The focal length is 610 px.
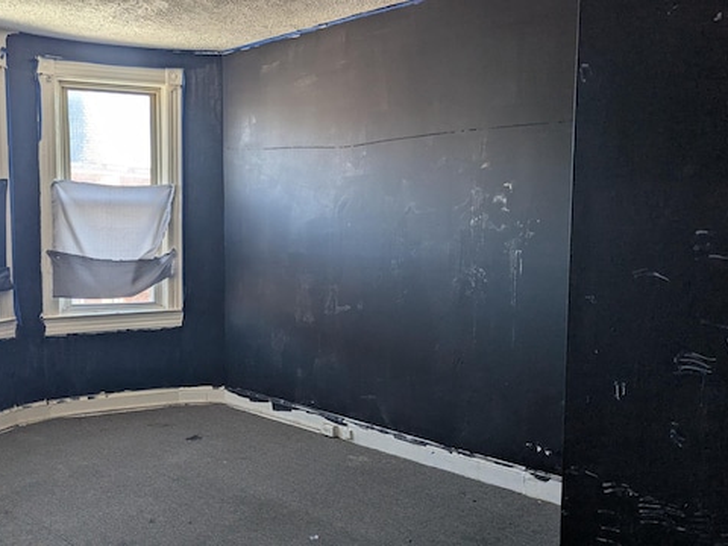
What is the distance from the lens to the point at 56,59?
4.04 meters

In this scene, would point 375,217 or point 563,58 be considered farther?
point 375,217

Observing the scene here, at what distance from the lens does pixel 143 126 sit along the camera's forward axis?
4431 millimetres

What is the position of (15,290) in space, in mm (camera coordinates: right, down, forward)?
(-2379, 120, 3992)

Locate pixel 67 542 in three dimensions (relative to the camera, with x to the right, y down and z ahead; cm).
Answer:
(-131, 119, 259)

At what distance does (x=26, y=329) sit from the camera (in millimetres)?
4068

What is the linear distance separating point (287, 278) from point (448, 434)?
5.03 ft

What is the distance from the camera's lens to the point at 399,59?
3561 mm

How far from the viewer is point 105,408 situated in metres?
4.38

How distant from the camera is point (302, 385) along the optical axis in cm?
421

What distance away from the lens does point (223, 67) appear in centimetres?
450

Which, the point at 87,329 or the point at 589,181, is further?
the point at 87,329

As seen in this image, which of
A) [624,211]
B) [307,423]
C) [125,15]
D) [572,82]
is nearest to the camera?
[624,211]

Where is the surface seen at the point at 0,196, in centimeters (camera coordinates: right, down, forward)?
(-238, -50, 382)

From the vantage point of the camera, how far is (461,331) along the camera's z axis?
339 cm

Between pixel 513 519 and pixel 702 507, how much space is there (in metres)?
2.07

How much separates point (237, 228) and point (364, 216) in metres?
1.23

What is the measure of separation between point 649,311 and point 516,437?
2314 millimetres

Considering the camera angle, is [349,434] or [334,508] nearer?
[334,508]

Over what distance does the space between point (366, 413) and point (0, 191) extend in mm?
2779

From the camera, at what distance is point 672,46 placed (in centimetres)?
104

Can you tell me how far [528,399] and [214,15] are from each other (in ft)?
9.22

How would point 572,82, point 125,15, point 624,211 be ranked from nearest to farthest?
1. point 624,211
2. point 572,82
3. point 125,15
